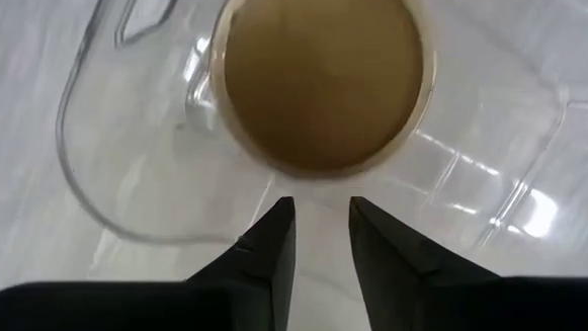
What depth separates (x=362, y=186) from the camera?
0.716 ft

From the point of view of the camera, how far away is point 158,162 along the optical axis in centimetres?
19.5

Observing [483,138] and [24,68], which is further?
[483,138]

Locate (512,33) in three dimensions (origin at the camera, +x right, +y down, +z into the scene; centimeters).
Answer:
(14.3, -8.6, 20.9)

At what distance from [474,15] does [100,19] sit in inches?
8.65

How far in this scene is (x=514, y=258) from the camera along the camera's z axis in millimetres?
252

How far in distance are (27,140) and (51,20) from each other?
0.218 ft

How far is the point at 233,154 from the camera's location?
200mm

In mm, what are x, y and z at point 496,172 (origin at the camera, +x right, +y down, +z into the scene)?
(145, 5, 232)

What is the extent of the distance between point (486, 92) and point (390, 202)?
0.098m

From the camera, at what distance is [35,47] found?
172 mm

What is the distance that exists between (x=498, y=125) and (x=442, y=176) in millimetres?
52

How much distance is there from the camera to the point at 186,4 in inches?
7.01

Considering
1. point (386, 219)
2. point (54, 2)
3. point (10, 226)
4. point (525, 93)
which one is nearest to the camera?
point (386, 219)

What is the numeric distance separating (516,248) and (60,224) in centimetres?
31.7

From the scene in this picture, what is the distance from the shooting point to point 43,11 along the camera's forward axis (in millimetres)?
169

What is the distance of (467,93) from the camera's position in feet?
0.703

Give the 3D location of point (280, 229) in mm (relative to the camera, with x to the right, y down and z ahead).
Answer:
(-3, 16, 81)

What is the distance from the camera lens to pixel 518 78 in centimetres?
21.7

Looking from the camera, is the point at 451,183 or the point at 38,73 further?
the point at 451,183

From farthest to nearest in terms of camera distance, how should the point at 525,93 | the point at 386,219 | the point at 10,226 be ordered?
the point at 525,93, the point at 10,226, the point at 386,219

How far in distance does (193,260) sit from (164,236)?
0.96 inches

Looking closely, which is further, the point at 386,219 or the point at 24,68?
the point at 24,68
